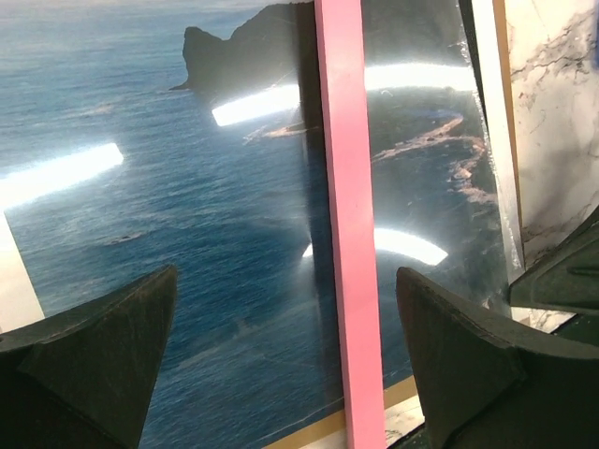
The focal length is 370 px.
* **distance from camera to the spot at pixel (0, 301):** 15.7 centimetres
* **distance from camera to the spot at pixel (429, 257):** 23.4 centimetres
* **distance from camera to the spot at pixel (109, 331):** 9.7 centimetres
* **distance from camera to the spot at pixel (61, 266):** 16.4 centimetres
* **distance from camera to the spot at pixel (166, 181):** 17.5 centimetres
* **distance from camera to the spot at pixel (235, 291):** 19.0 centimetres
